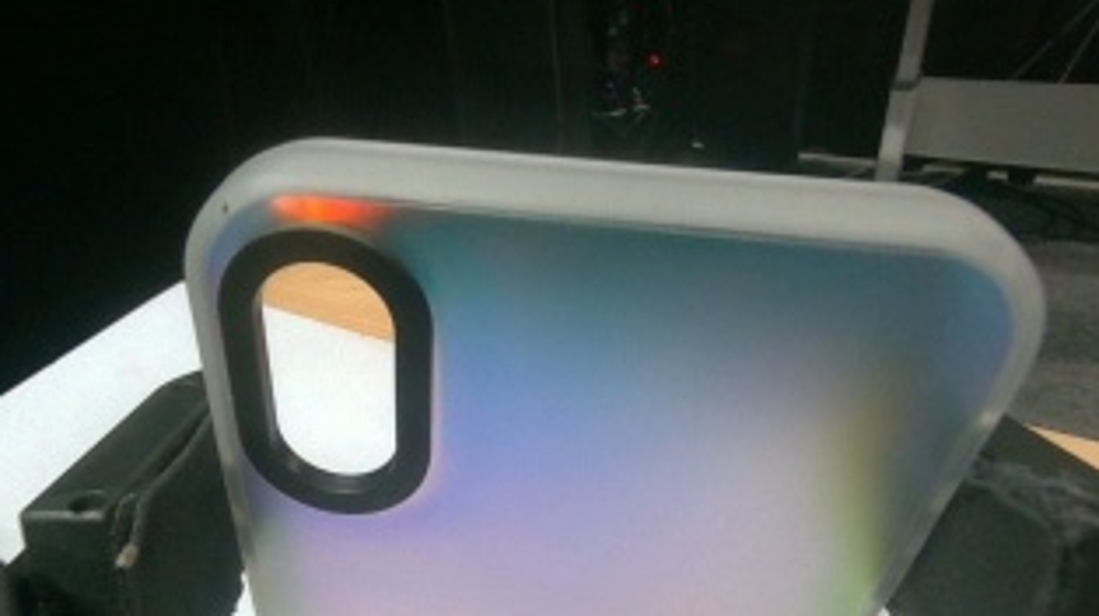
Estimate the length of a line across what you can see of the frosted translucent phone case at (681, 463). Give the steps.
True size ≈ 6.9 cm
Edges: (222, 463), (971, 463)
Size in the image = 971 − 222 = 749 px
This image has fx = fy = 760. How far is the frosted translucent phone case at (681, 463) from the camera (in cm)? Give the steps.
Depth = focal length × true size ÷ size in the image = 760 × 6.9 ÷ 749 = 7.0 cm
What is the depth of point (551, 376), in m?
0.07
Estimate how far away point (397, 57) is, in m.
1.43
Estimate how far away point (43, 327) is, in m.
1.16
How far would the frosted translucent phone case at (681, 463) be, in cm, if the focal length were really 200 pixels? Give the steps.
Depth = focal length × true size ÷ size in the image = 200 × 6.9 ÷ 749 = 1.8 cm
